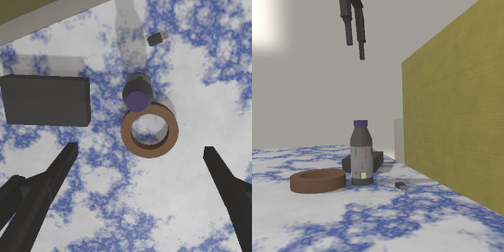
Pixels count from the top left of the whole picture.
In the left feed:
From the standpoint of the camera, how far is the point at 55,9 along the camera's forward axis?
118.9 cm

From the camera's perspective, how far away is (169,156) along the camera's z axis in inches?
18.79

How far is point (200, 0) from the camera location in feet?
1.213

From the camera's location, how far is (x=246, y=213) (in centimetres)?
9.9

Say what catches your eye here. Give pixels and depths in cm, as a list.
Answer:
- plug (157, 38): 39.0 cm
- box (46, 100): 41.7 cm
- bottle (137, 96): 30.0 cm

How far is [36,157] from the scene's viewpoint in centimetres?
50.2

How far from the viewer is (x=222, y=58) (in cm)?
39.9

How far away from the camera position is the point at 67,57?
0.423 metres

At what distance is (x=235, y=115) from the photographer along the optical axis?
0.434 metres
